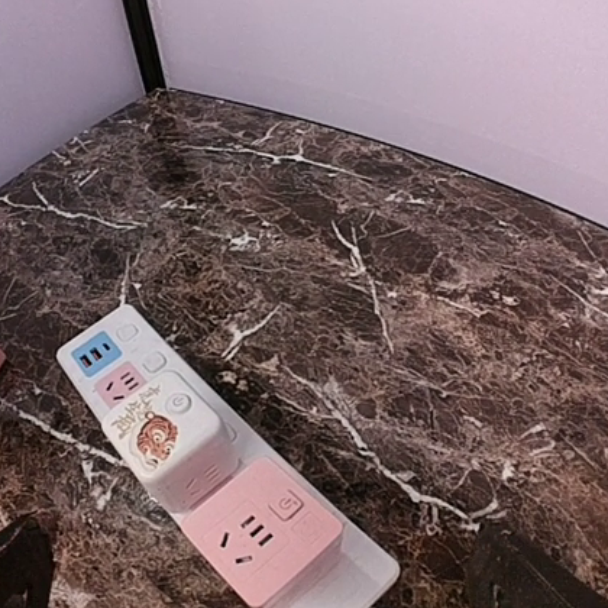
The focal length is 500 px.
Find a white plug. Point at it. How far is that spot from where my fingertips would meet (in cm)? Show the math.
Where the fingertips would meet: at (261, 554), depth ≈ 9.4 cm
White plug: at (175, 445), depth ≈ 25.4 cm
Ahead = object depth - fingertip depth = 25.4 - 9.4 = 16.0 cm
Right of the fingertips ≈ -4.5 cm
Down from the fingertips ≈ 2.4 cm
Straight-line distance = √(ahead² + right² + down²) = √(16.0² + (-4.5)² + 2.4²) = 16.8 cm
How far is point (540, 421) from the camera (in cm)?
32.7
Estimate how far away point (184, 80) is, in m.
0.796
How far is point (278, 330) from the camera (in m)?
0.414
